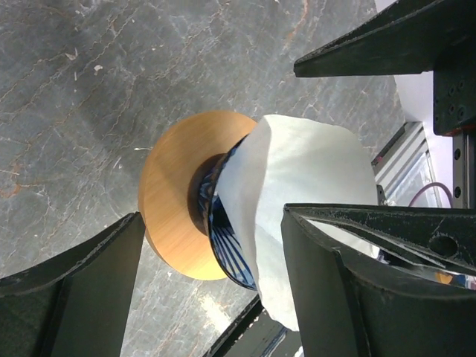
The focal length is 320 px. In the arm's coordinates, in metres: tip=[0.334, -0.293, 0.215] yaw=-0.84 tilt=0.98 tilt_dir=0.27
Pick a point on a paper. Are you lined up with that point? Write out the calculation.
Paper: at (299, 163)
Spot straight below the gripper: (159, 205)
Gap right in the picture ≈ 0.031 m
Gap up in the picture ≈ 0.026 m
Picture right, in the arm's axes = (cos(yaw), sin(yaw)) = (cos(-0.84), sin(-0.84)) = (0.667, -0.745)
Picture up, in the arm's axes = (-sin(yaw), cos(yaw)) = (0.745, 0.667)
Move = gap right · picture right + gap up · picture up = 0.031 · (0.667, -0.745) + 0.026 · (0.745, 0.667) = (0.040, -0.006) m
Target = tip + move = (0.334, -0.293) + (0.040, -0.006) = (0.374, -0.299) m
Distance to move = √(0.040² + (-0.006)²) = 0.040 m
Lined up (within 0.02 m)? 0.040 ≥ 0.02, so no
